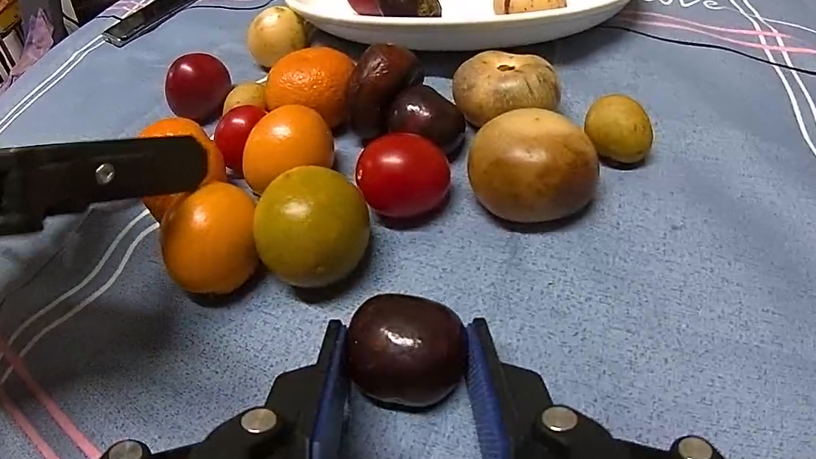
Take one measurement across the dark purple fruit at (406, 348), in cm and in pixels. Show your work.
Physical size ≈ 3.0 cm
Endpoints: (406, 294), (406, 411)
Size in pixels = 411 − 294 = 117 px
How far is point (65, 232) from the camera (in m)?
0.186
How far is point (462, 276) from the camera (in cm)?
14.4
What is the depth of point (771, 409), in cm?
9.3
